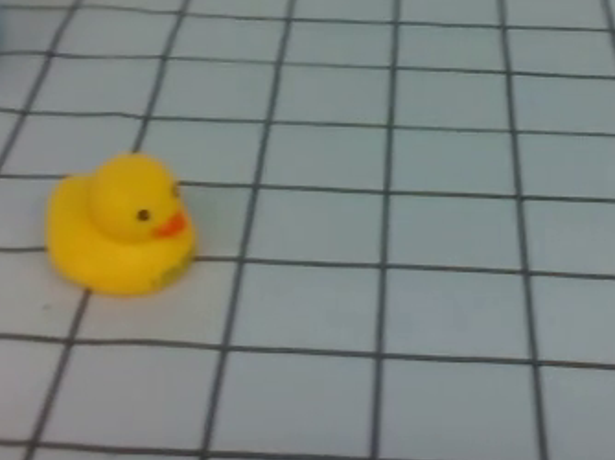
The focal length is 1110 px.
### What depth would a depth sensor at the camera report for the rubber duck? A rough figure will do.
32 centimetres

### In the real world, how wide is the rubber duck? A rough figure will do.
4 centimetres

